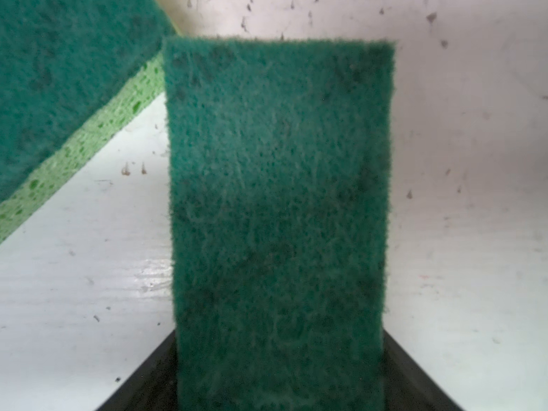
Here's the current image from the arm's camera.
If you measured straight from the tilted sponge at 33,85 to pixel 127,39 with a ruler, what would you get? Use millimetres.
Straight line: 30 mm.

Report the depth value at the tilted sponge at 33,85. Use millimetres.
About 69 mm from the camera.

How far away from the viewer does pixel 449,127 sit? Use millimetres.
Its depth is about 89 mm.

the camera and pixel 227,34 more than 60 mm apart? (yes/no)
yes

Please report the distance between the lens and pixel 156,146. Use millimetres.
It's about 89 mm away.

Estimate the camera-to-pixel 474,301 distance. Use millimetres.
Close to 97 mm.

